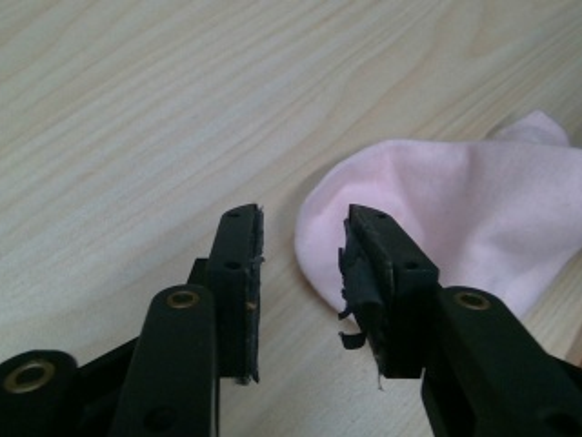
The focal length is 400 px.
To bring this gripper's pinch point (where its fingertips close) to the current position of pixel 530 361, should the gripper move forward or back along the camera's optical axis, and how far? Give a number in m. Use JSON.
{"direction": "back", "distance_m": 0.056}

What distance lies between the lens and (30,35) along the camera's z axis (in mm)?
155

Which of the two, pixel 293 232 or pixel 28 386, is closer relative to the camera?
pixel 28 386

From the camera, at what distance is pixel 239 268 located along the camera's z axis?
8.0 cm

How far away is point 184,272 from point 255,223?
0.166ft

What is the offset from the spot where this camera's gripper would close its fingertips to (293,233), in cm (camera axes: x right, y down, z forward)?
(-0.3, -0.1, 3.3)

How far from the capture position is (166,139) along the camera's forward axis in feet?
0.498

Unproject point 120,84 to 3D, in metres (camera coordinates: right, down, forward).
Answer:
(-0.069, -0.054, 0.156)

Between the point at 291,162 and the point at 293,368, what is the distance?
77 millimetres

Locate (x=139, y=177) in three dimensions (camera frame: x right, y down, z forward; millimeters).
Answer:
(-57, -15, 144)

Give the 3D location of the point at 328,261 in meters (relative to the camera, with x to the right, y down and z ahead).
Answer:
(0.013, 0.015, 0.140)

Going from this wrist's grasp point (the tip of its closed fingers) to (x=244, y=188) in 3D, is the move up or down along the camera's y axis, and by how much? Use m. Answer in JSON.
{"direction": "up", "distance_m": 0.018}

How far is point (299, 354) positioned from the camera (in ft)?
0.445

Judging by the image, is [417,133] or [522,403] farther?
[417,133]

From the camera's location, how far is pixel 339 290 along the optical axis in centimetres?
14.0

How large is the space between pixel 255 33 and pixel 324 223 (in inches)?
3.79

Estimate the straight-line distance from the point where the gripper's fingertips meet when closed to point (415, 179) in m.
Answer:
0.043

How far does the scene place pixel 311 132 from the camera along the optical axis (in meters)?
0.166

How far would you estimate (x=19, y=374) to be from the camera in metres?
0.058

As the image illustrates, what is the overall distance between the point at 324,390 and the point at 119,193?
0.330 ft

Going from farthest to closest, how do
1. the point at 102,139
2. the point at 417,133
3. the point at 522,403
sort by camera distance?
1. the point at 417,133
2. the point at 102,139
3. the point at 522,403

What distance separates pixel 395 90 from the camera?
182mm

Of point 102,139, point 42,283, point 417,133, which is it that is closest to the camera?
point 42,283

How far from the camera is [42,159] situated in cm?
14.0

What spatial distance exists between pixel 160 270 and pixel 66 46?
0.104 meters

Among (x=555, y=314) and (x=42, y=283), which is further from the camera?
(x=555, y=314)
